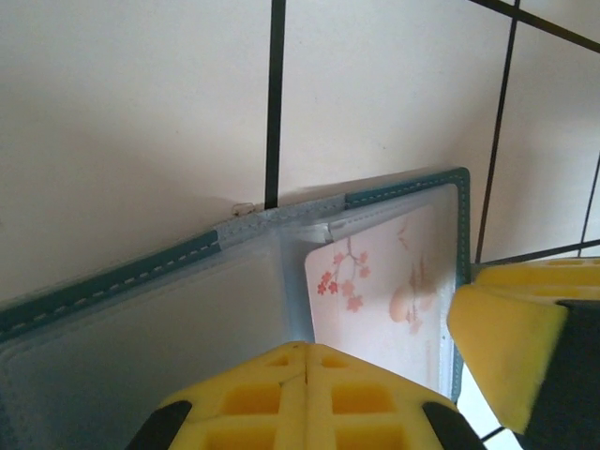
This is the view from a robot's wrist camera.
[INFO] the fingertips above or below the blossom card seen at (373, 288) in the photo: below
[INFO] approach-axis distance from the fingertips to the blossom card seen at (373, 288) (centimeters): 3
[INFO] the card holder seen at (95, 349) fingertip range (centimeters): 5
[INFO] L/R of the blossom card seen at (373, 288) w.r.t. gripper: right
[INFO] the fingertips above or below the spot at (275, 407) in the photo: above
